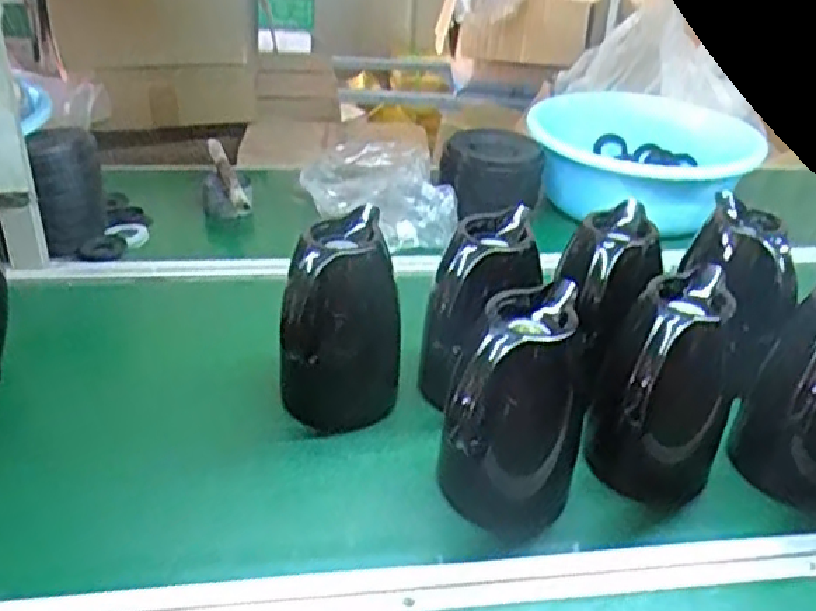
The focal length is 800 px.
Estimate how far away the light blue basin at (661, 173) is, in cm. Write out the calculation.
Endpoints: (525, 117), (763, 163)
True size ≈ 41.0 cm
Apparent size = √((763 - 525)² + (163 - 117)²) = 242 px
Depth = focal length · true size / apparent size = 800 · 41.0 / 242 = 135.5 cm
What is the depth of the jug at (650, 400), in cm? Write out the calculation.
Endpoints: (707, 263), (631, 499)
True size ≈ 23.6 cm
Apparent size = √((707 - 631)² + (499 - 263)²) = 248 px
Depth = focal length · true size / apparent size = 800 · 23.6 / 248 = 76.1 cm
